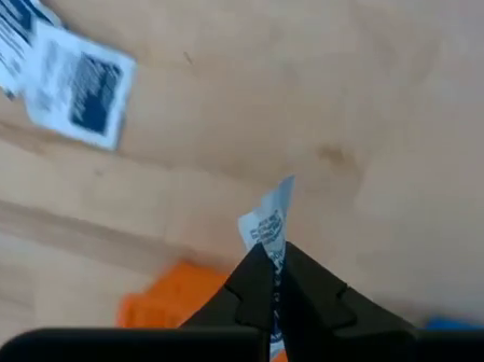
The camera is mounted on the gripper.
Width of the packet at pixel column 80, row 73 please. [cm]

5.3 cm

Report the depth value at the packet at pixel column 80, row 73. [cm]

17.7 cm

